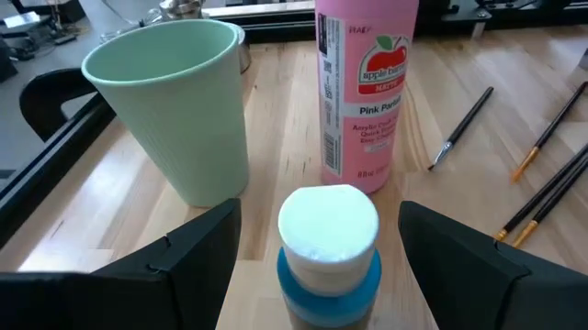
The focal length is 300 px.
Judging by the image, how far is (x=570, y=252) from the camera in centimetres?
16.7

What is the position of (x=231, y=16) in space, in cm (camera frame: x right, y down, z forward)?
(-10.2, -23.7, 46.3)

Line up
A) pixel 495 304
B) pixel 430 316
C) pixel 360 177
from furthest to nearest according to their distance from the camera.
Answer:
pixel 360 177 > pixel 430 316 > pixel 495 304

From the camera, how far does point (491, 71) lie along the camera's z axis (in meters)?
0.314

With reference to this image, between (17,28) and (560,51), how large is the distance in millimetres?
3999

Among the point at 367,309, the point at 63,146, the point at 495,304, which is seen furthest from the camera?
the point at 63,146

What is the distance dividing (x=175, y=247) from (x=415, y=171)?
0.632 feet

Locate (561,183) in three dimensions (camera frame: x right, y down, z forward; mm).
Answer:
(179, 11, 199)

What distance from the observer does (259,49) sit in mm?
411

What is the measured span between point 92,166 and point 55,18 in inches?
155.82

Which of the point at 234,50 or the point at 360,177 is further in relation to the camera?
the point at 360,177

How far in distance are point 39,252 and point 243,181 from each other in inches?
5.68

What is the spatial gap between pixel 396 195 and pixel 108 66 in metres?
0.197

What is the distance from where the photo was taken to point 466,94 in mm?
287

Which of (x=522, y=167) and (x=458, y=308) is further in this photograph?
(x=522, y=167)

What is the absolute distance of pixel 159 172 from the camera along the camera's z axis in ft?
0.810

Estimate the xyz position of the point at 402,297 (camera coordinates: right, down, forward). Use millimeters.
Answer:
(57, 69, 158)

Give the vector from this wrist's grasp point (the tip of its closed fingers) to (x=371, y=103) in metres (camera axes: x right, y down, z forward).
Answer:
(0.030, -0.053, 0.047)

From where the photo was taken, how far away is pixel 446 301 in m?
0.080

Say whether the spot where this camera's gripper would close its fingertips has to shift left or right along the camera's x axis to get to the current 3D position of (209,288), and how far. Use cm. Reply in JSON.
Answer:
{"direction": "left", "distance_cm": 3.2}

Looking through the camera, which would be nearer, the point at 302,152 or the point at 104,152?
the point at 302,152

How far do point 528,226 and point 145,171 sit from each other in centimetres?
27.9

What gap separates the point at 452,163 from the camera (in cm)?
22.4

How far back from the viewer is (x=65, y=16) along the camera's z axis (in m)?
3.170

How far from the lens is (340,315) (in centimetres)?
8.6

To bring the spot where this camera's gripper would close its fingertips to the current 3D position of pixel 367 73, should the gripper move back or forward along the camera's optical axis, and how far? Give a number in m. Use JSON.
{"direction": "forward", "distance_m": 0.036}

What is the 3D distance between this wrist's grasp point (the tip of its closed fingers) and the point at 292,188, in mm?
112
